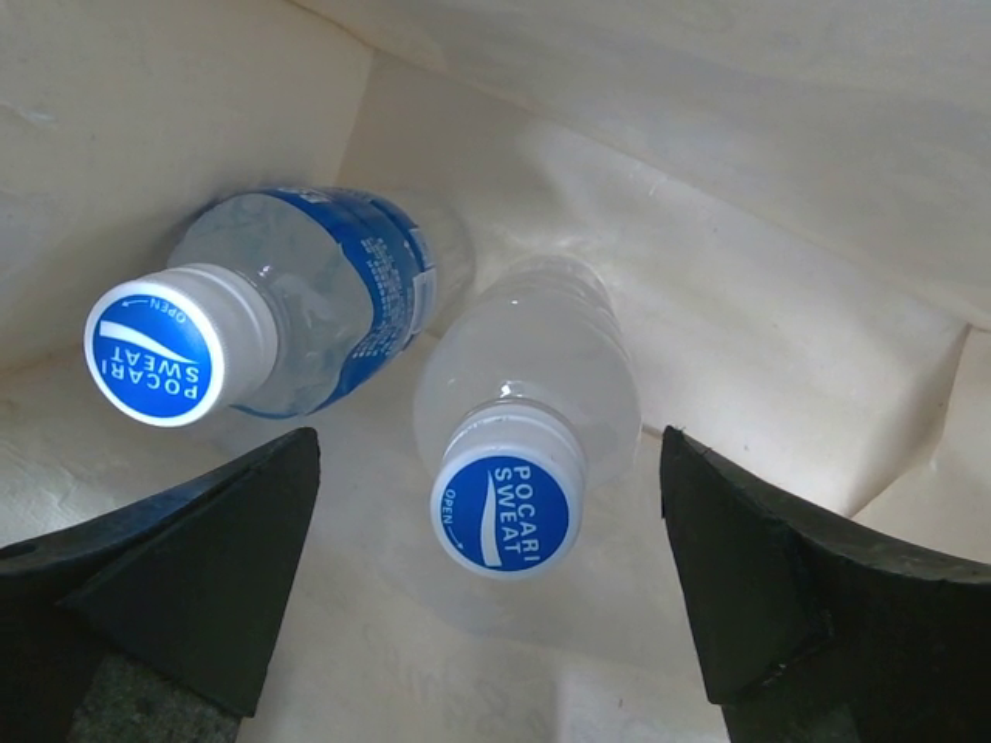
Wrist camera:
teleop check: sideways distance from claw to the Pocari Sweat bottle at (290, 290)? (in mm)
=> Left 46 mm.
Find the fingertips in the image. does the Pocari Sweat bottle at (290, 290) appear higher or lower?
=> Higher.
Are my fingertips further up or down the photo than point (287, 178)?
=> Down.
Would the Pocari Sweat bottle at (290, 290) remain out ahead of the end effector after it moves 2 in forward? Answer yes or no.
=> No.
